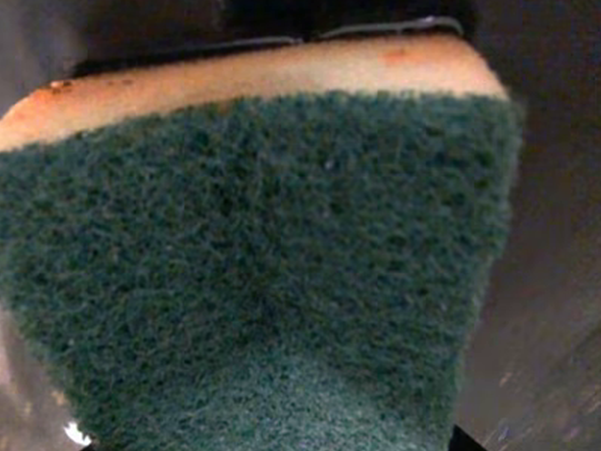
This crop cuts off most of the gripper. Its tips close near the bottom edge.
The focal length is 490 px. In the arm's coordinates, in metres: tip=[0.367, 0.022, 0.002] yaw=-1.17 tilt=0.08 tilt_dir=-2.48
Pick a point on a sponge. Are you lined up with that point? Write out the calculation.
Sponge: at (236, 248)
Spot straight below the gripper: (279, 384)
Error right in the picture ~ -0.005 m
Error up in the picture ~ 0.052 m
Picture right, in the arm's axes = (cos(yaw), sin(yaw)) = (cos(-1.17), sin(-1.17)) = (0.390, -0.921)
Picture up, in the arm's axes = (-sin(yaw), cos(yaw)) = (0.921, 0.390)
Move = error right * picture right + error up * picture up = -0.005 * (0.390, -0.921) + 0.052 * (0.921, 0.390) = (0.046, 0.025) m
New position = tip + move = (0.367, 0.022) + (0.046, 0.025) = (0.413, 0.047) m
Length of the move = sqrt(0.046**2 + 0.025**2) = 0.052 m
Lined up (within 0.02 m)? 0.052 >= 0.02, so no
